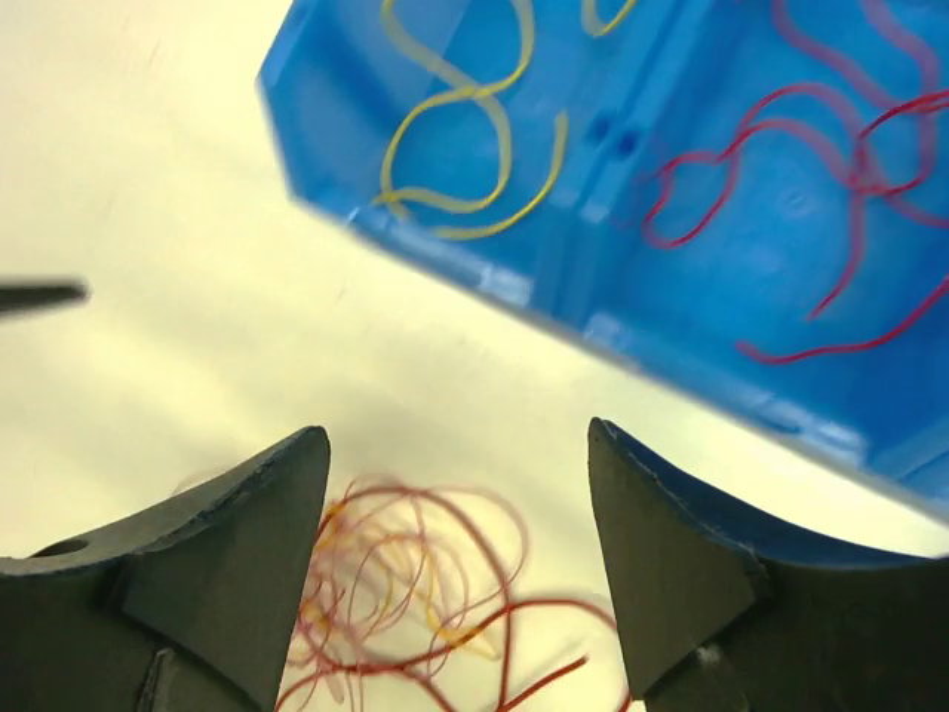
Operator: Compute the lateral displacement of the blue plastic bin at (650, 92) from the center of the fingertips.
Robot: right 6.8cm
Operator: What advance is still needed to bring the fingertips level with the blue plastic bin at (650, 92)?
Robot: around 12.7cm
